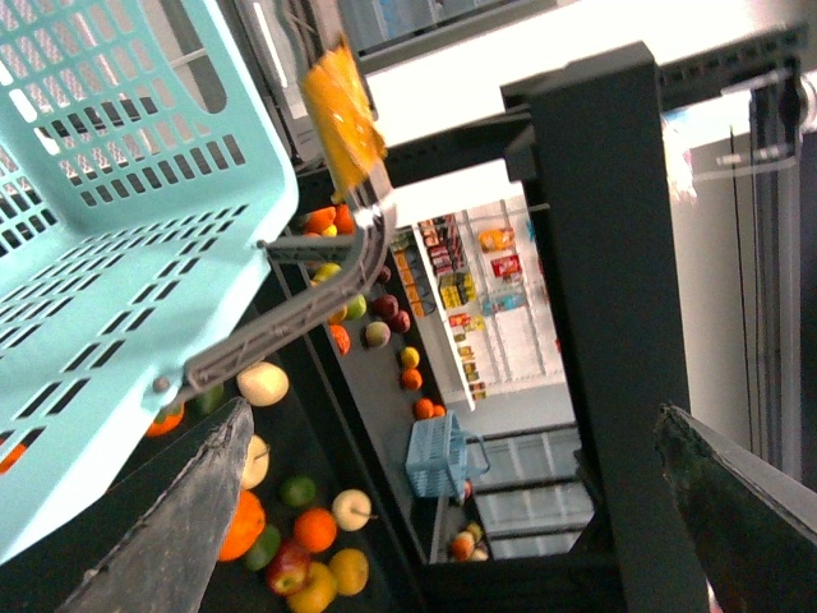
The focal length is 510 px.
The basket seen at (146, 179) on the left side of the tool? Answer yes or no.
Yes.
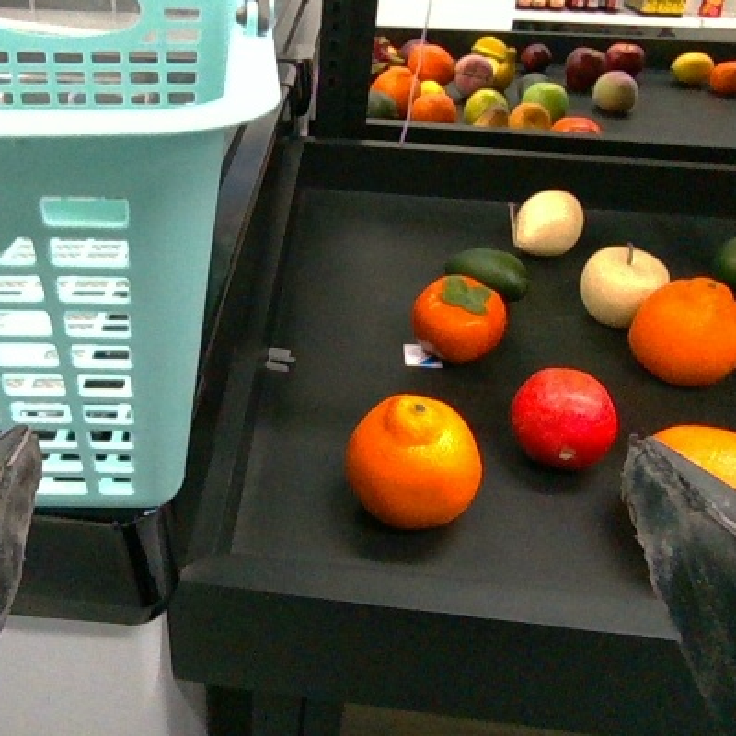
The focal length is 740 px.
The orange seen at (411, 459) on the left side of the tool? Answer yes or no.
No.
